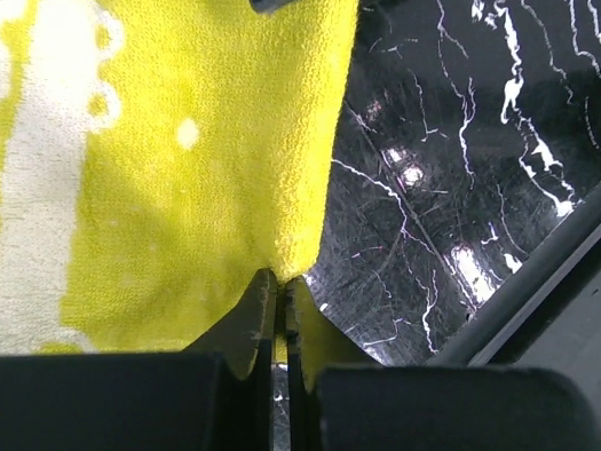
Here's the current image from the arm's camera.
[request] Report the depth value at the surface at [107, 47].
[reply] roughly 5.1 inches
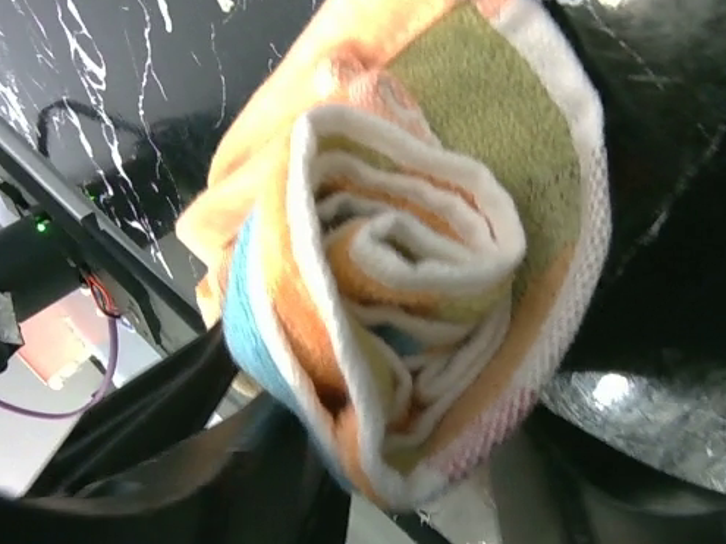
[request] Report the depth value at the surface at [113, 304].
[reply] roughly 18.0 inches
